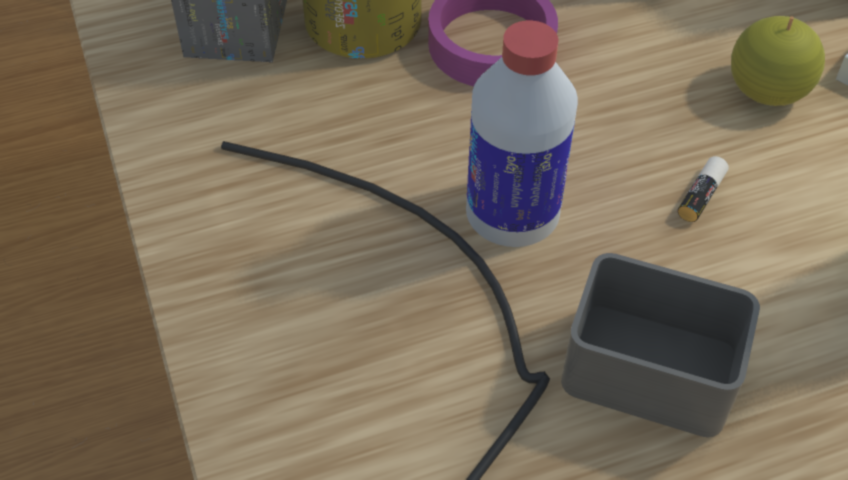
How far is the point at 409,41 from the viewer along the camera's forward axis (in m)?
0.819

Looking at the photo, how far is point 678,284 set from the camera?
0.640 m

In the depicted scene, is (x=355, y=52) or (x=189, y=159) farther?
(x=355, y=52)

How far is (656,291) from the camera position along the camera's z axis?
652 mm

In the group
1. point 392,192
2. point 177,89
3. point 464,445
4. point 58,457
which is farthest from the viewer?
point 58,457

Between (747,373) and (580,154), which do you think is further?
(580,154)

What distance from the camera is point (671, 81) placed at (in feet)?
2.641

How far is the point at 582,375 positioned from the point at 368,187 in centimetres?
19.8

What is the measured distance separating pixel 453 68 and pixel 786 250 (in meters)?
0.258

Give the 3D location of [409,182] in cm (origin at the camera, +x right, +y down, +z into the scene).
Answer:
(-1.0, -3.8, 74.5)

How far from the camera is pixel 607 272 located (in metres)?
0.654

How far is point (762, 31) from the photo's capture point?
2.487 ft

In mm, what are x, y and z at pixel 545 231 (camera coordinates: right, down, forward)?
(76, -5, 711)

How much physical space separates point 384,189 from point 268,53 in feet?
0.495

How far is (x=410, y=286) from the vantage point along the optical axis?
2.274ft

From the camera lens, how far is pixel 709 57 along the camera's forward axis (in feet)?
2.692

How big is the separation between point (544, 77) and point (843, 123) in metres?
0.273
